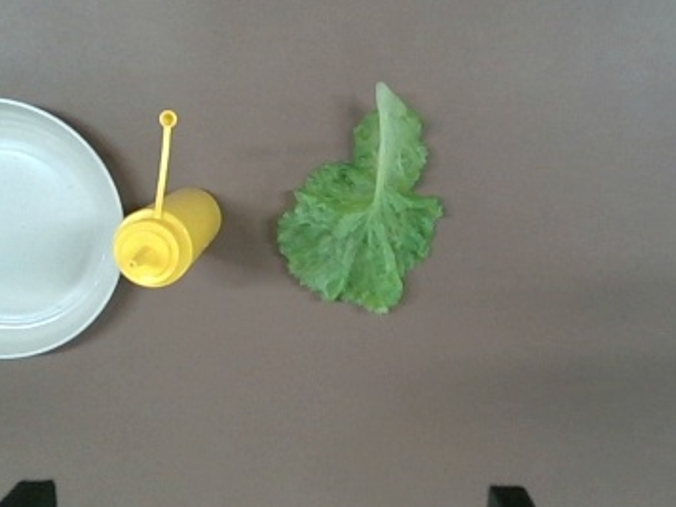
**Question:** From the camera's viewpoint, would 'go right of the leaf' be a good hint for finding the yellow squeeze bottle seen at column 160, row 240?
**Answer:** no

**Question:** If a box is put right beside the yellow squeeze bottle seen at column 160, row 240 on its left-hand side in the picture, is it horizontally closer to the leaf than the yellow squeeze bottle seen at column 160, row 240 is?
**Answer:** no

